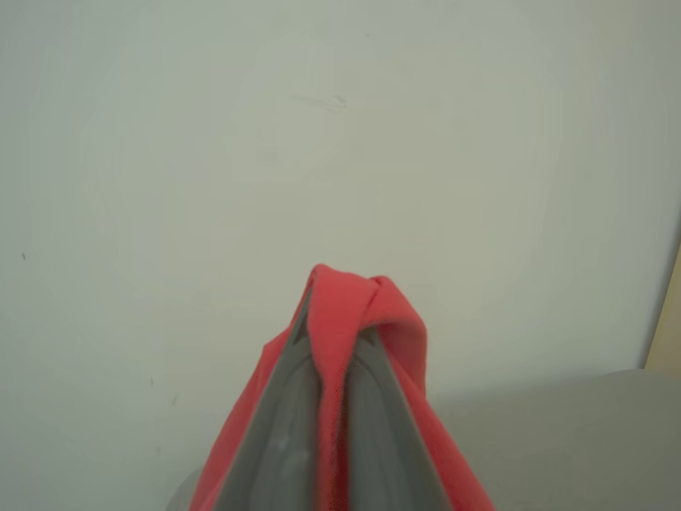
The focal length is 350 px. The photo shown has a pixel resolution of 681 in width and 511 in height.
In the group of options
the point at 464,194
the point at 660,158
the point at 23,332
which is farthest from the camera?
the point at 660,158

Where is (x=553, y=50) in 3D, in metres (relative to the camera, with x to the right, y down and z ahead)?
(0.367, -0.353, 0.591)

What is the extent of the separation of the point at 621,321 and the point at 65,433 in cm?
117.6

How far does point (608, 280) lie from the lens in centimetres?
76.4

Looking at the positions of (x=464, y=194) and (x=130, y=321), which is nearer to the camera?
(x=130, y=321)

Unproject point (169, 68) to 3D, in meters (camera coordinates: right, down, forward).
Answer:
(-0.222, -0.242, 0.459)

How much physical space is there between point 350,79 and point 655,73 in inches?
24.69

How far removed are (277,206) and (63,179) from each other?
0.280 metres

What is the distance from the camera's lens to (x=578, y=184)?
67.5 centimetres

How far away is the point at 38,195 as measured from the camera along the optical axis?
0.447 m

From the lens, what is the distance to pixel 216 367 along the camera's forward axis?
1.816 feet

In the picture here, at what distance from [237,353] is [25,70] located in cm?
46.4

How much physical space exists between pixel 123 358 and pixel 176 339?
0.271 ft

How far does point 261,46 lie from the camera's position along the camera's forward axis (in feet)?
1.579

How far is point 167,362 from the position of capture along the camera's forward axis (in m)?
0.530

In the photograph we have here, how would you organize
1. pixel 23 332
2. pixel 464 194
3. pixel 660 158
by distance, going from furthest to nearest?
pixel 660 158 → pixel 464 194 → pixel 23 332

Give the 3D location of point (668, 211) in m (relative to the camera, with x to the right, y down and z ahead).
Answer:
(0.774, -0.105, 0.770)

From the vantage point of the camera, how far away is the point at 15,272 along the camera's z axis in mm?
453

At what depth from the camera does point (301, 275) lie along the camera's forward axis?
1.850 ft

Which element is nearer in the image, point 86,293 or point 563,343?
point 86,293

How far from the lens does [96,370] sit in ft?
1.646

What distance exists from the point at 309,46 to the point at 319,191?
0.649 ft

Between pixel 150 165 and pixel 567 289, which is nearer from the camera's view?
pixel 150 165
